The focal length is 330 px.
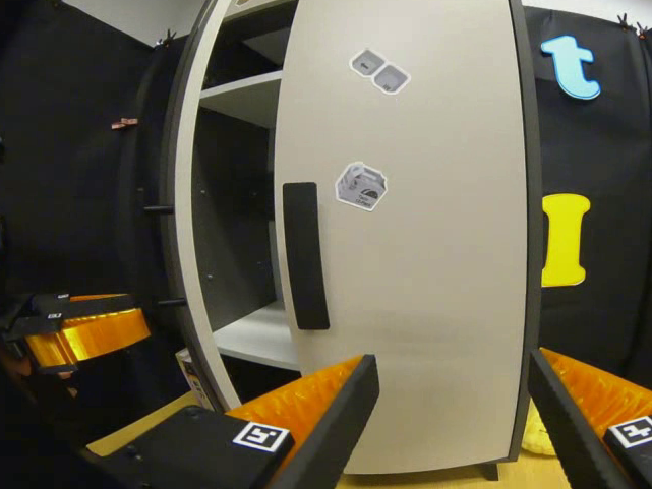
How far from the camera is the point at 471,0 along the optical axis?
245 mm

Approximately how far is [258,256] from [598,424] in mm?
646

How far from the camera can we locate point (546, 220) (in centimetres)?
79.5

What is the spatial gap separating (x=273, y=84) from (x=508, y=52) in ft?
1.030

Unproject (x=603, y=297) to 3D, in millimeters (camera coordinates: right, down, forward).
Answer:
(866, 232, 752)

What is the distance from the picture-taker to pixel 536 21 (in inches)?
27.27

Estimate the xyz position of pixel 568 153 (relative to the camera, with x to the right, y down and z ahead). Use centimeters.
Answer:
(71.1, -31.3, 73.4)

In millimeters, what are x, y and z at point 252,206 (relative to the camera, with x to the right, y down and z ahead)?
(-151, -80, 645)

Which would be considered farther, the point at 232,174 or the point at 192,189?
the point at 232,174

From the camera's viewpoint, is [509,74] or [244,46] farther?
[244,46]

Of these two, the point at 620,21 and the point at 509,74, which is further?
the point at 620,21

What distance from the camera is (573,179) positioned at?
0.742 m

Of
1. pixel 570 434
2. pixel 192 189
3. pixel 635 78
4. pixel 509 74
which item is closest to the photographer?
pixel 570 434

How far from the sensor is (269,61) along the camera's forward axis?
24.47 inches

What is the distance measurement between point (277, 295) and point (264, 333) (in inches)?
7.29

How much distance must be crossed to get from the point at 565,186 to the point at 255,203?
86.1 cm

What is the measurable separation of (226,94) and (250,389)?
0.608m

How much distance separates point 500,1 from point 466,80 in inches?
5.81

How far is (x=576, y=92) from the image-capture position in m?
0.680

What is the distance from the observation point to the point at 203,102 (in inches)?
18.48

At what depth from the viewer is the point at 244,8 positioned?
396mm

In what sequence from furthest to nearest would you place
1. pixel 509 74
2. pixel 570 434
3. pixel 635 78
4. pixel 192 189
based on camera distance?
pixel 635 78
pixel 192 189
pixel 509 74
pixel 570 434

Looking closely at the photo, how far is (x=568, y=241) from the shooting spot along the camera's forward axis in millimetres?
777
